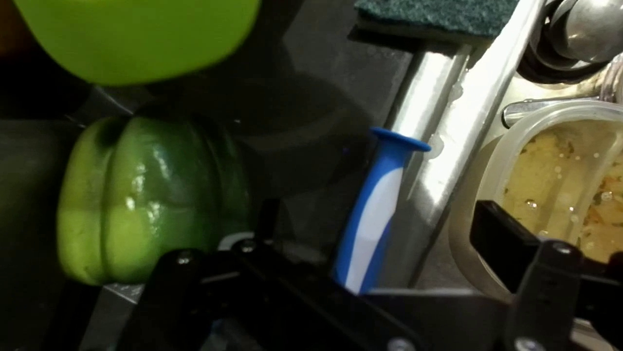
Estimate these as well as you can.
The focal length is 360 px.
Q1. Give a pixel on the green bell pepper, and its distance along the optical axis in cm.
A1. (150, 199), 13.3 cm

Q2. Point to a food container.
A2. (499, 146)

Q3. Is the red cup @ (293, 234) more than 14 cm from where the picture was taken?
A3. The camera can't see the red cup from here.

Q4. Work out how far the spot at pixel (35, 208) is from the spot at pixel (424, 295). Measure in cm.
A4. 17.0 cm.

